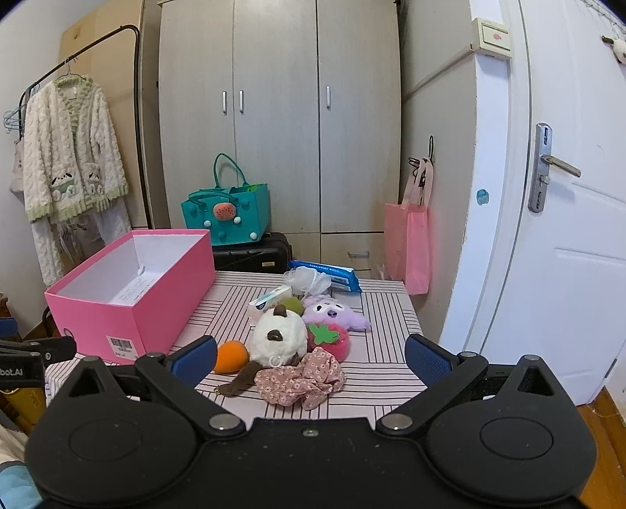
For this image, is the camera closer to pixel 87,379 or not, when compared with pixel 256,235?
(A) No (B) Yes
B
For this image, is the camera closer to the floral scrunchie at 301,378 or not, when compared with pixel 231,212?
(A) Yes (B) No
A
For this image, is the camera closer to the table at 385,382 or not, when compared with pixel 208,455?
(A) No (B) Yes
A
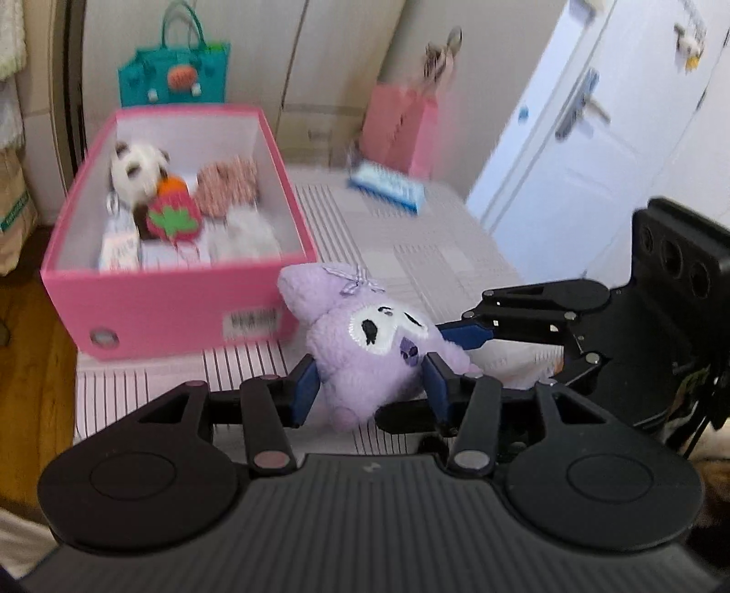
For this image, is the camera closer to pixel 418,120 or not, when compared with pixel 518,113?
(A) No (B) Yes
A
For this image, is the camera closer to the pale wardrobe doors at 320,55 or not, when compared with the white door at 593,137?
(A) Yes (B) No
B
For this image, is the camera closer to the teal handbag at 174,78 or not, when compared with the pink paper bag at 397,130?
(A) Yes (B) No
A
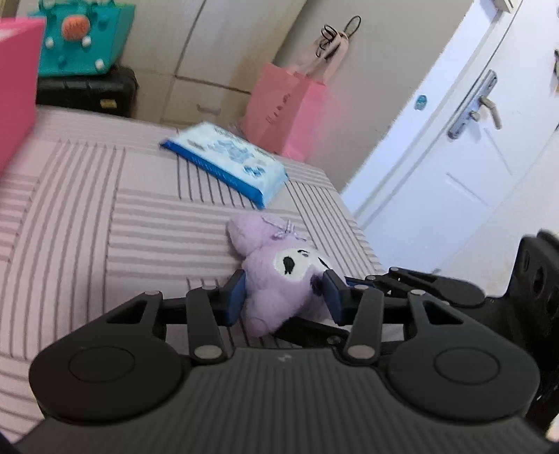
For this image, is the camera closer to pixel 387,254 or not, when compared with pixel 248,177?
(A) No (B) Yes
A
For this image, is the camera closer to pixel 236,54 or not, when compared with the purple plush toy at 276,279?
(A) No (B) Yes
A
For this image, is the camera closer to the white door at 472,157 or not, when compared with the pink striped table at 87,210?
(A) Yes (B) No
B
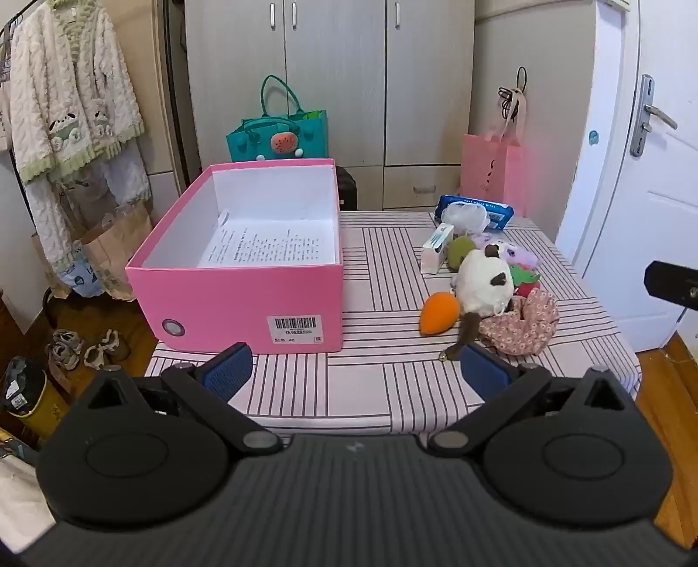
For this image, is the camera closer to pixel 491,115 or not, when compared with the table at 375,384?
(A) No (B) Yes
A
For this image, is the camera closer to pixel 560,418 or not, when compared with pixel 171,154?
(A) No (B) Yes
B
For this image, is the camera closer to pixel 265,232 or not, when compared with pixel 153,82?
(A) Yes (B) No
A
